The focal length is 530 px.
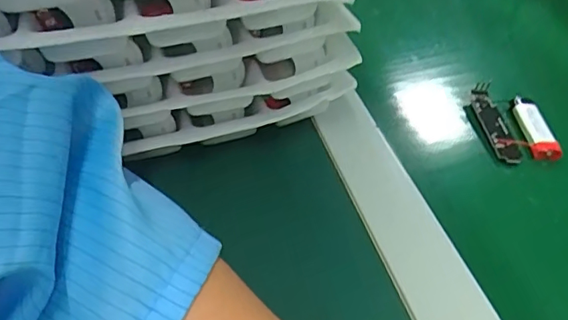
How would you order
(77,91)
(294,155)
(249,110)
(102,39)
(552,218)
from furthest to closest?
(552,218)
(294,155)
(249,110)
(102,39)
(77,91)

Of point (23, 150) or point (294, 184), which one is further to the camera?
point (294, 184)

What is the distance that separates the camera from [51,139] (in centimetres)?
19.0

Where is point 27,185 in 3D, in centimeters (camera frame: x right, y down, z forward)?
(-8.7, 0.9, 17.7)

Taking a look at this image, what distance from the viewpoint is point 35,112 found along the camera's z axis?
0.187 metres

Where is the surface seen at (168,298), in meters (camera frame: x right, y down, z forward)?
(-0.041, 0.049, 0.184)

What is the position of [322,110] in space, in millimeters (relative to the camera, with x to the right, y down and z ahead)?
(25, -32, 346)

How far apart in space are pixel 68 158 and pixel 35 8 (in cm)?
8.8

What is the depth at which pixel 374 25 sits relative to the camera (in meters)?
0.991

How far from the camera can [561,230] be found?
2.875 feet

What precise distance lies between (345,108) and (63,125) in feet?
0.633

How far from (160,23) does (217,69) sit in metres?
0.055

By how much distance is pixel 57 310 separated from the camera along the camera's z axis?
19.0cm

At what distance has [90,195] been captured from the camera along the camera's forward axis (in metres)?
0.204

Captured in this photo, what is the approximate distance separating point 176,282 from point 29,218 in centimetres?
5.4

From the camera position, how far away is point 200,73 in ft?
0.957

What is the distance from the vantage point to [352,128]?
35.6 centimetres

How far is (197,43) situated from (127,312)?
145mm

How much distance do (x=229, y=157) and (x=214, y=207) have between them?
0.152ft

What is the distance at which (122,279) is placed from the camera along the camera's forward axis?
0.186 metres

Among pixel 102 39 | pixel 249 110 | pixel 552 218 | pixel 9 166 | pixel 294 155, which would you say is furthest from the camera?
pixel 552 218

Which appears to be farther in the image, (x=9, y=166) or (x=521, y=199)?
(x=521, y=199)

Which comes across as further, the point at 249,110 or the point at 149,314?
the point at 249,110
